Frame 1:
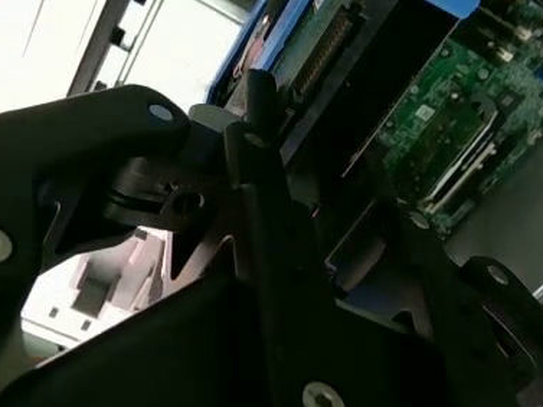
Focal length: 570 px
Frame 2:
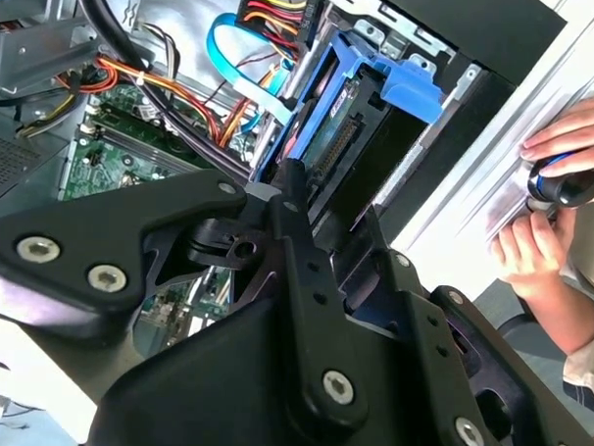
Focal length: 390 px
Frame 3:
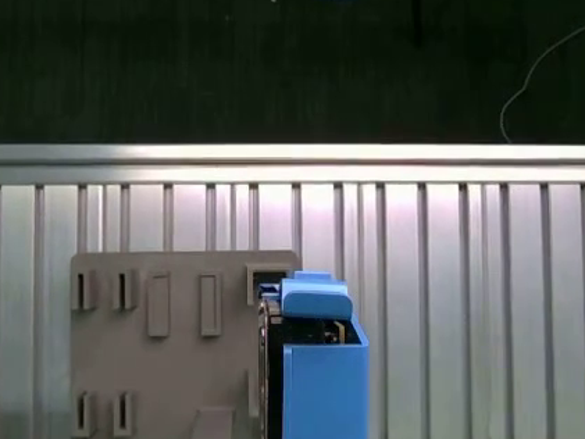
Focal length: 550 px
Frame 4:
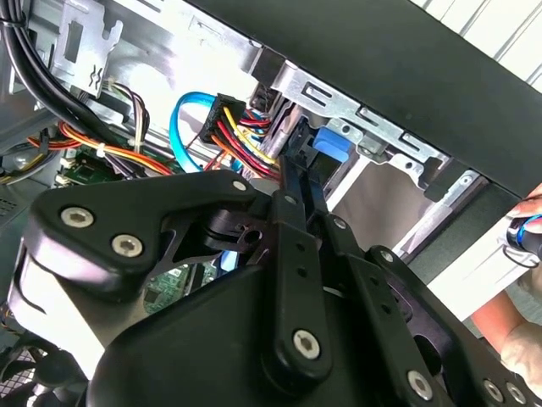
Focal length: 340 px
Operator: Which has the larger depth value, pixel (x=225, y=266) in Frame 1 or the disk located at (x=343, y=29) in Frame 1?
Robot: It's the disk located at (x=343, y=29) in Frame 1.
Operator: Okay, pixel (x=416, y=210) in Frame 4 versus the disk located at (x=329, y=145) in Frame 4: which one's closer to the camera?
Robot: I'd say the disk located at (x=329, y=145) in Frame 4.
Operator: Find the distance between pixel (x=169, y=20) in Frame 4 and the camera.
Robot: It's 117 mm away.
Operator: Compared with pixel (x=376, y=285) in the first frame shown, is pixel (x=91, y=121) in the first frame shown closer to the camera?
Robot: Yes
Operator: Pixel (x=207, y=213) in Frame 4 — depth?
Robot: 102 mm.
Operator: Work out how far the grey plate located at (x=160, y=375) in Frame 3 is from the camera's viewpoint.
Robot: Somewhere near 486 mm.
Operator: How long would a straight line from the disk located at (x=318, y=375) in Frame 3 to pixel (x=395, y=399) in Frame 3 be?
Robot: It's about 423 mm.
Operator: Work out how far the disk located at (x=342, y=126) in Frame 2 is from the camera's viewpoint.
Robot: Its depth is about 134 mm.
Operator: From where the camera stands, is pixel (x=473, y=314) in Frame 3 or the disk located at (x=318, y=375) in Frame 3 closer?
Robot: Pretty sure it's the disk located at (x=318, y=375) in Frame 3.
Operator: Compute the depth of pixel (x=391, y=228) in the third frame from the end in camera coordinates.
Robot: Around 250 mm.
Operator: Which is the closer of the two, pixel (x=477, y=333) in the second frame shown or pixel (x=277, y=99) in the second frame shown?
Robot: Looks like pixel (x=477, y=333) in the second frame shown.
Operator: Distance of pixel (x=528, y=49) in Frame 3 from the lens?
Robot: Depth: 1442 mm.
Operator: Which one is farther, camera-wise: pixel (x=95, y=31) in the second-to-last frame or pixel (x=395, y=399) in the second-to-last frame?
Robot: Farther: pixel (x=95, y=31) in the second-to-last frame
